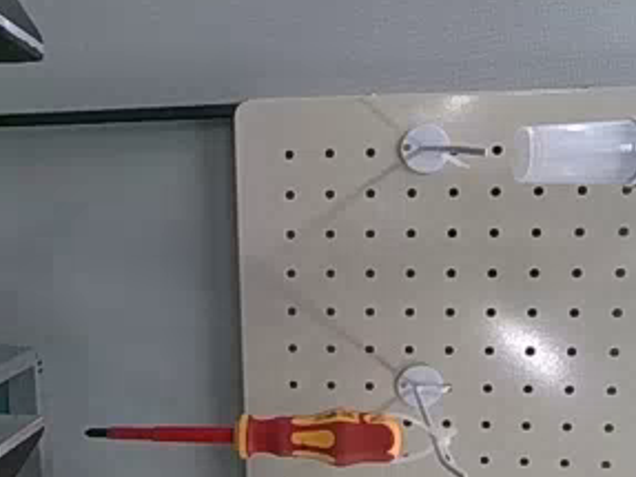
1. Which one is closer to the lens, the spot at <122, 98> or the spot at <575, 138>, in this image?
(A) the spot at <575, 138>
(B) the spot at <122, 98>
A
2. How far off is the spot at <329, 214> from whoever took this picture?
(A) 63 cm
(B) 113 cm
(C) 35 cm
C
3. how far away is the spot at <1, 98> from the camera in this shot
(A) 70 cm
(B) 37 cm
(C) 132 cm
(D) 249 cm
B
